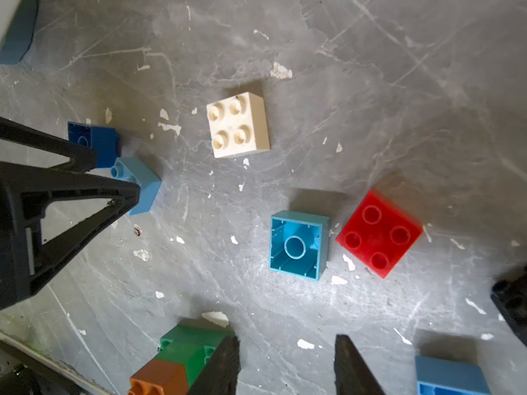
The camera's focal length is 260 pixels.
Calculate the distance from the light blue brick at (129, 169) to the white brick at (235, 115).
approximately 10.7cm
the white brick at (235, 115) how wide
approximately 3.6cm
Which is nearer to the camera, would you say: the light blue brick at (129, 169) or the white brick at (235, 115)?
the white brick
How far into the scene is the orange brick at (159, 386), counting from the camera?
approximately 16.5cm
